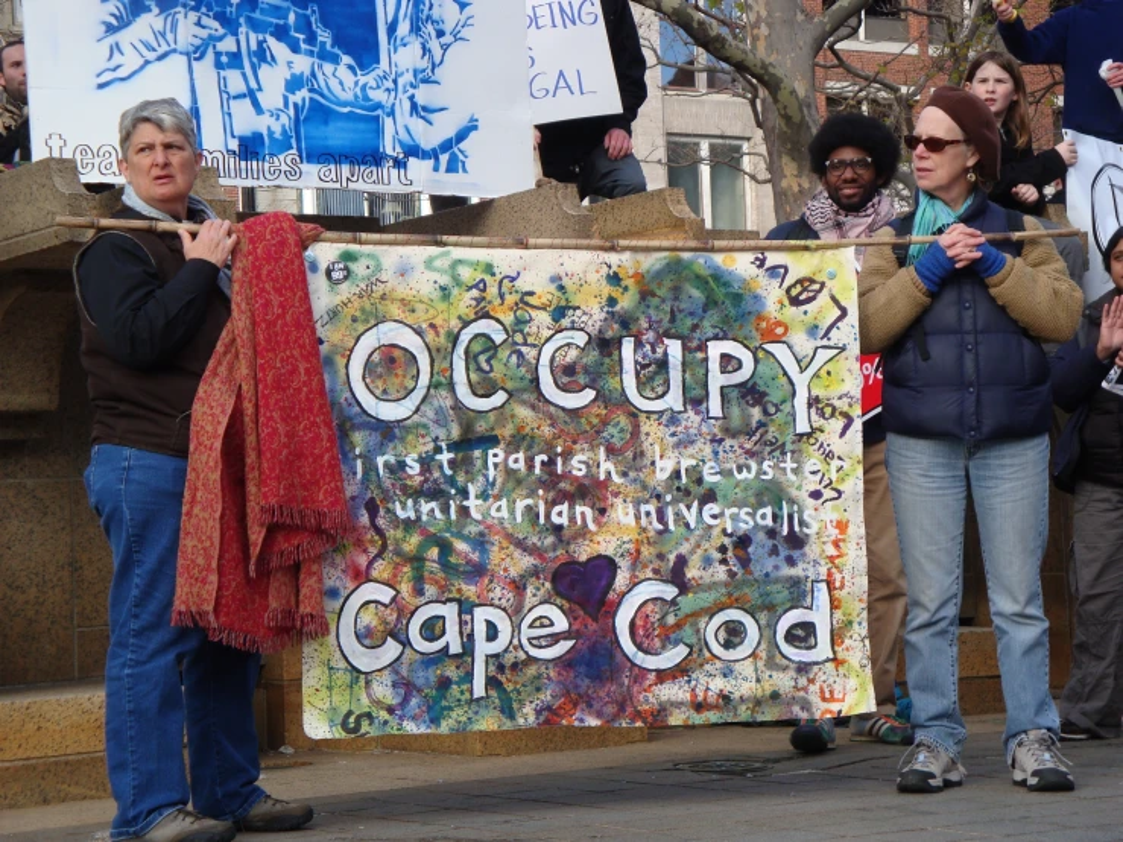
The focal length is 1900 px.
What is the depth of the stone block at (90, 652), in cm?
845.3
